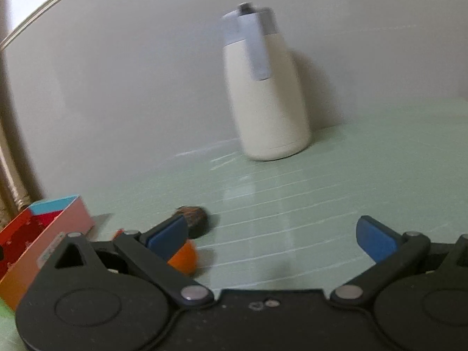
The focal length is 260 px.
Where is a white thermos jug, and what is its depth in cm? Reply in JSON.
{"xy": [264, 65], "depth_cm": 36.0}
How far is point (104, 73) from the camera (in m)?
0.521
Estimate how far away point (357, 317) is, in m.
0.047
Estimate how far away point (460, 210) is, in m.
0.211
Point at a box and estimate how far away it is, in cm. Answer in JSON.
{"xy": [53, 222], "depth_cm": 26.4}
